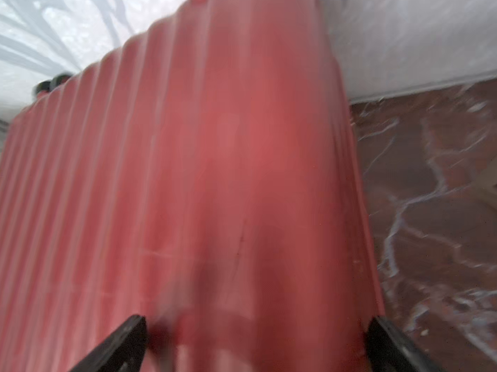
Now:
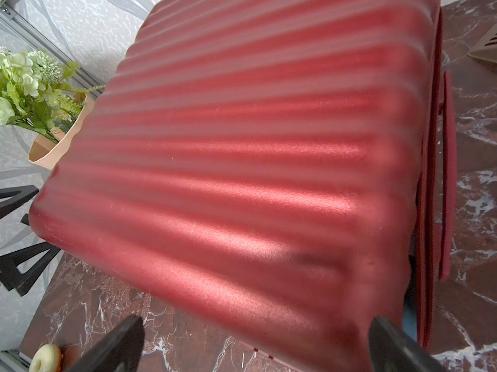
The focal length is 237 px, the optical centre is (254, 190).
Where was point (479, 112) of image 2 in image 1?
[480, 297]
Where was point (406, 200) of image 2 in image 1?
moved
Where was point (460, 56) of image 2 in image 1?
[460, 186]
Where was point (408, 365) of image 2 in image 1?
on the gripper
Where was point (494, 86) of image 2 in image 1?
out of view
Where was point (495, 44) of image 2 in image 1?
out of view
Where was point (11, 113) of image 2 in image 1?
out of view
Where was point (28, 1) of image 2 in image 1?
out of view
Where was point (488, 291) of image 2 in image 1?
out of view
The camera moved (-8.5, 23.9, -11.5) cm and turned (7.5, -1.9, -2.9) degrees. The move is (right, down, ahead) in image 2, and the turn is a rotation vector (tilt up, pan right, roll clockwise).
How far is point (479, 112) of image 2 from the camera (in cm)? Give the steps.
Match in image 1: (480, 297)
Lens distortion: small, but non-square pixels can throw off triangulation
Depth by eye ≈ 32.5 cm
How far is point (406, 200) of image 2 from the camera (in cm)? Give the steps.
Match in image 1: it moved, so can't triangulate
Depth by eye ≈ 12.3 cm
